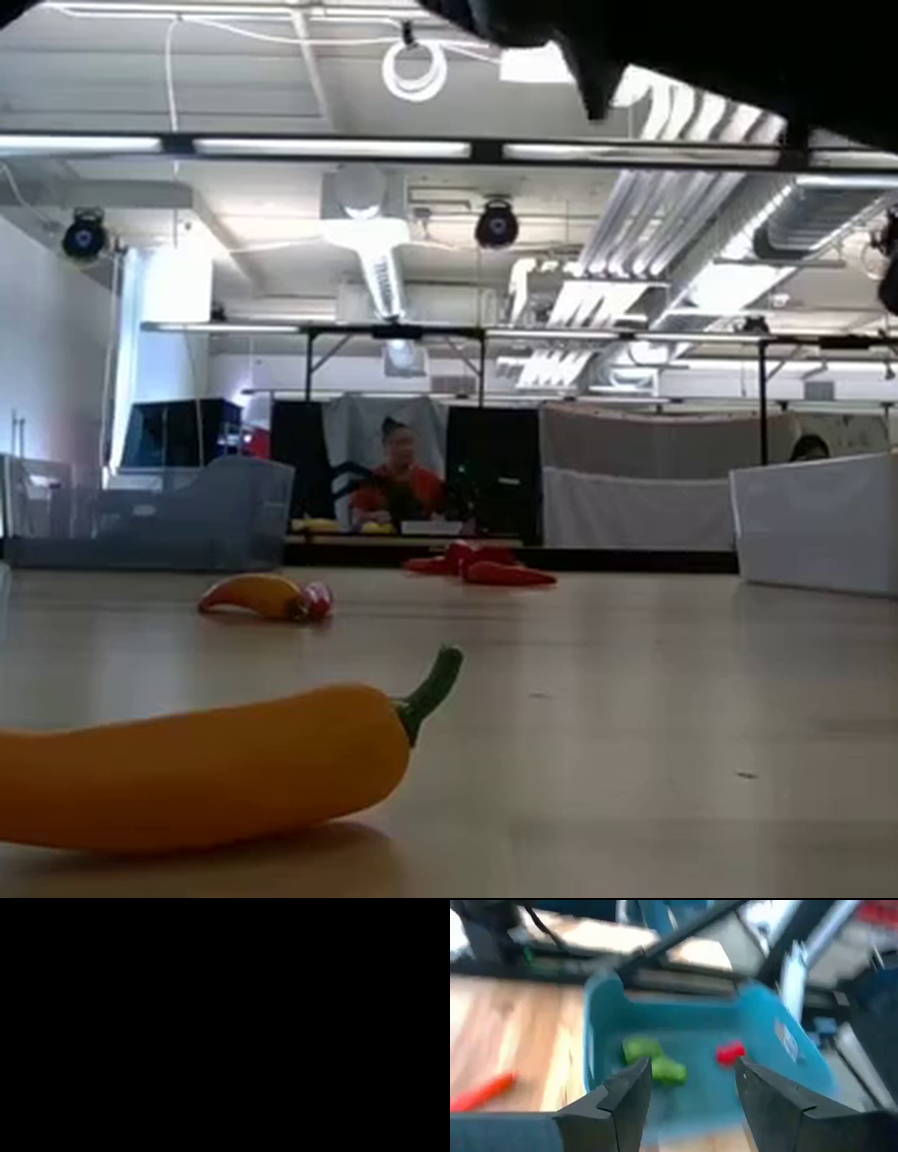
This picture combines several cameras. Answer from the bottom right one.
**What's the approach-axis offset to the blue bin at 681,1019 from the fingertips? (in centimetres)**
16.0

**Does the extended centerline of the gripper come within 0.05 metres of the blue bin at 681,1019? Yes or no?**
Yes

